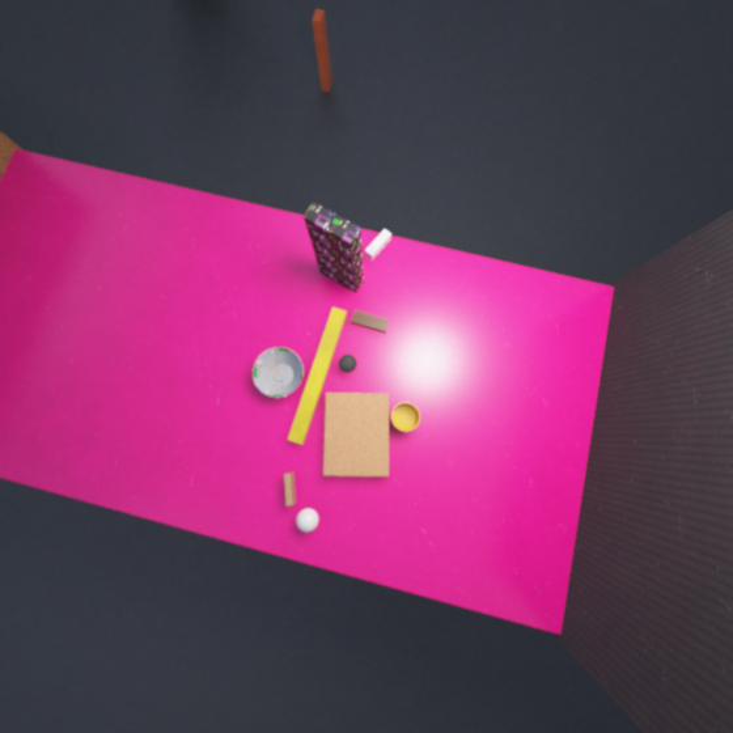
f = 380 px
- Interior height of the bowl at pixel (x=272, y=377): 0.04 metres
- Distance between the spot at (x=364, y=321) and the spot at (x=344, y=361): 0.10 metres
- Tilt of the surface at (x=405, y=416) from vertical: 89 degrees
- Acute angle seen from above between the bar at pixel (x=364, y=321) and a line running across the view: 17 degrees
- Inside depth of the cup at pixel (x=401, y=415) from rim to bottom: 0.04 metres
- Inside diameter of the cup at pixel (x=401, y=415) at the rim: 0.05 metres
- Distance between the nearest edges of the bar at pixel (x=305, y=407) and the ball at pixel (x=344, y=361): 0.02 metres
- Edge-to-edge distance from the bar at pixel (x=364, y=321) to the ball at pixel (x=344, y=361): 0.07 metres
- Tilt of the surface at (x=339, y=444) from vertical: 90 degrees
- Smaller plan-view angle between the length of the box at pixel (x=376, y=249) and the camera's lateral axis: 50 degrees
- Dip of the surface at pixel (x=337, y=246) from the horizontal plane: 90 degrees
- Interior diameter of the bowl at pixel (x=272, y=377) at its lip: 0.10 metres
